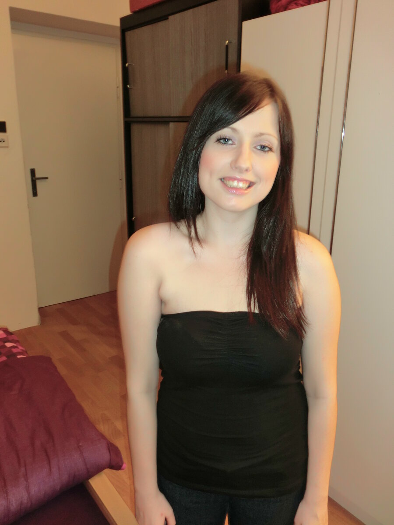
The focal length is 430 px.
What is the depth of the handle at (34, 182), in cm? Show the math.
Edges: (34, 168), (34, 197)
True size ≈ 22.9 cm
Size in the image = 197 - 168 = 29 px
Distance = focal length · true size / size in the image = 430 · 22.9 / 29 = 339.6 cm
